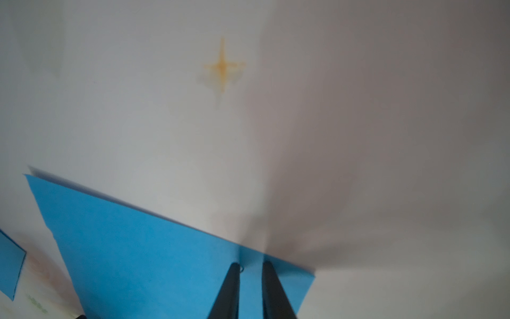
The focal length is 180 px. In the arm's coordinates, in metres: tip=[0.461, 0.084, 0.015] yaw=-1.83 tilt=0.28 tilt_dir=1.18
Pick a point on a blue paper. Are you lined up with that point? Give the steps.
Blue paper: at (147, 267)
Going straight down, the gripper lands at: (255, 259)
Offset right in the image ≈ -0.082 m
Offset up in the image ≈ -0.033 m
Image right, in the arm's axes = (cos(yaw), sin(yaw)) = (cos(-1.83), sin(-1.83)) = (-0.256, -0.967)
Image up, in the arm's axes = (-sin(yaw), cos(yaw)) = (0.967, -0.256)
Move = offset right × image right + offset up × image up = -0.082 × (-0.256, -0.967) + (-0.033) × (0.967, -0.256) = (-0.011, 0.088) m
Target = tip + move = (0.461, 0.084) + (-0.011, 0.088) = (0.450, 0.172) m
Length of the move = √((-0.011)² + 0.088²) = 0.089 m
Lined up (within 0.02 m)? 0.089 ≥ 0.02, so no
